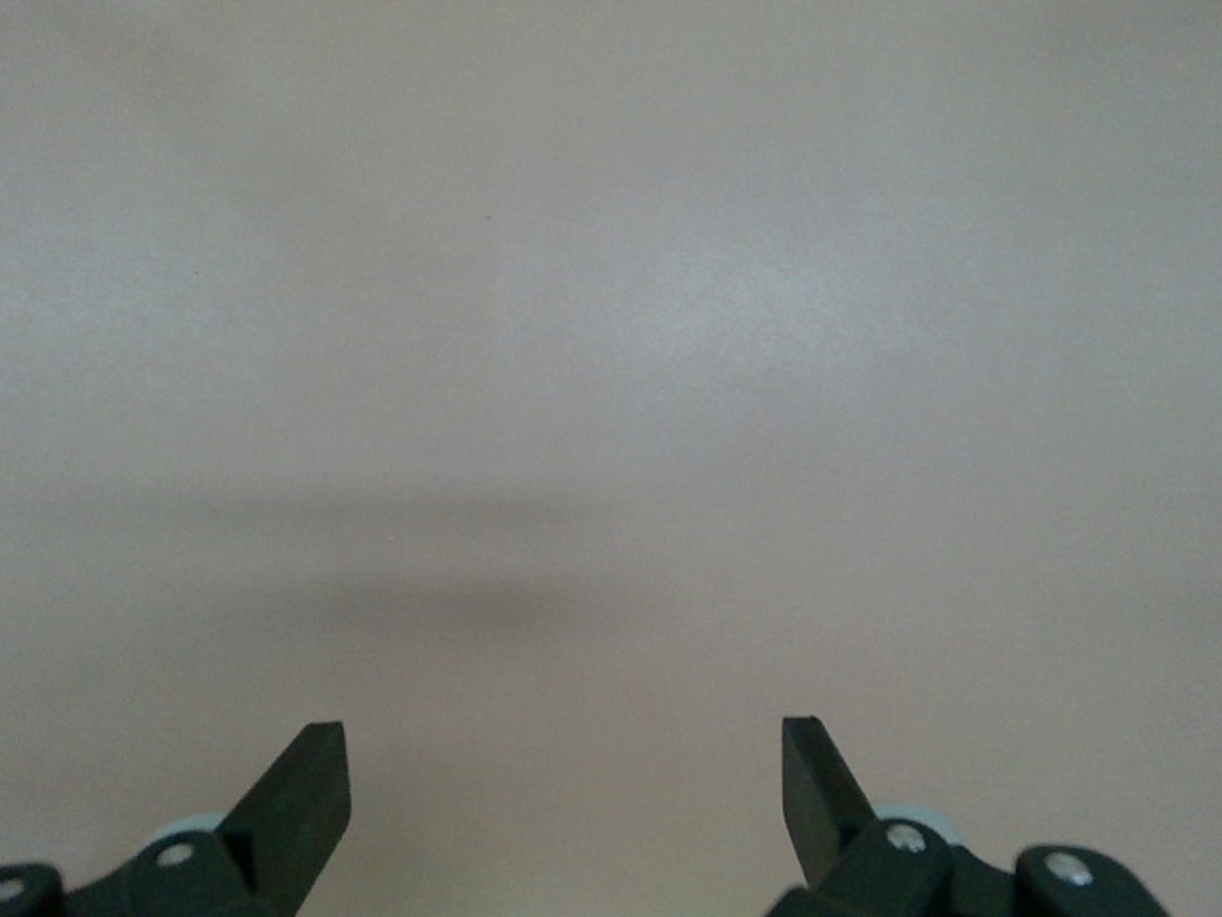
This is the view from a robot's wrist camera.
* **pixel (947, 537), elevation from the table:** 0 cm
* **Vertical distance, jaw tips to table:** 45 cm
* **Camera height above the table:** 61 cm
